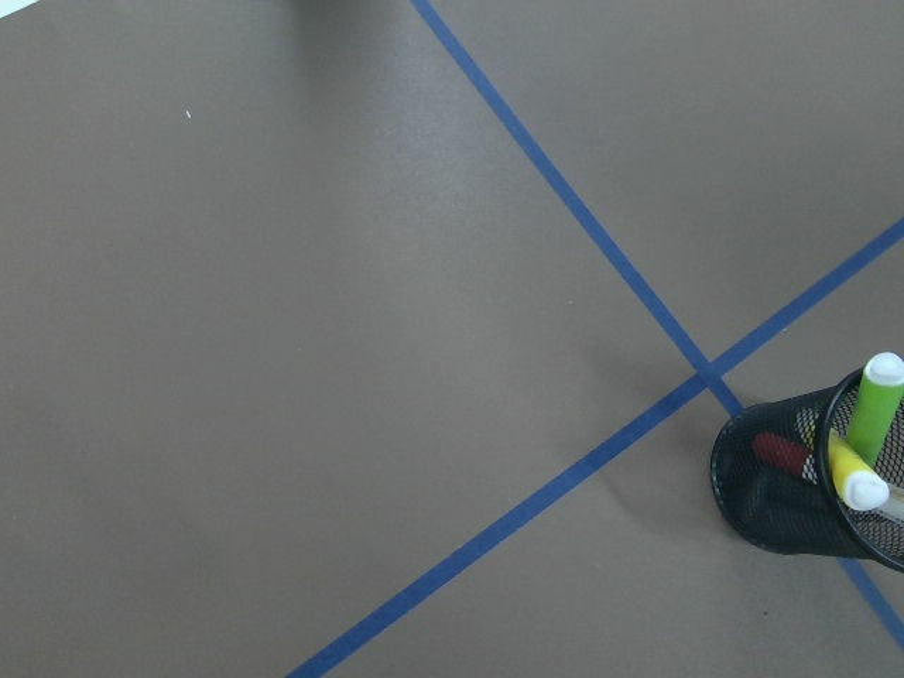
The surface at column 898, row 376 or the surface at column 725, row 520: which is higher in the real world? The surface at column 898, row 376.
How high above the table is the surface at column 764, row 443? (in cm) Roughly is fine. 4 cm.
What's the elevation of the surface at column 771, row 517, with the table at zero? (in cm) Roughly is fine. 3 cm.
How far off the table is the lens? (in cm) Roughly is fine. 35 cm.
